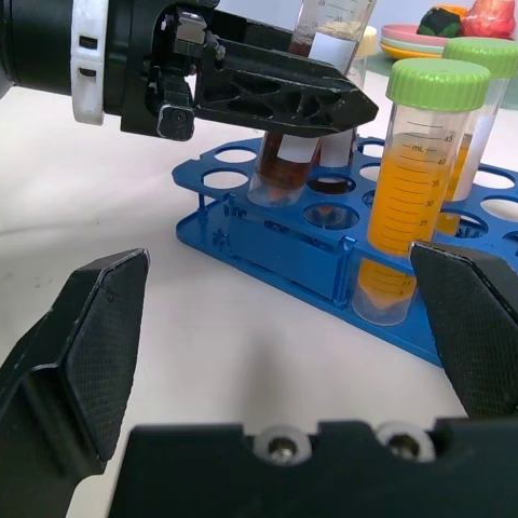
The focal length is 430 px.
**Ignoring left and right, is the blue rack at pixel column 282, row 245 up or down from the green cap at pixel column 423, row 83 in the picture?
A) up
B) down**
B

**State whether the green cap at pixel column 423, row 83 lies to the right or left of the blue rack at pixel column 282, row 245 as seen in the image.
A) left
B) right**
B

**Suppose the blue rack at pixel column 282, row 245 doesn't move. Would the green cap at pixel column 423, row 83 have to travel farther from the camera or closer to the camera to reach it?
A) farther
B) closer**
A

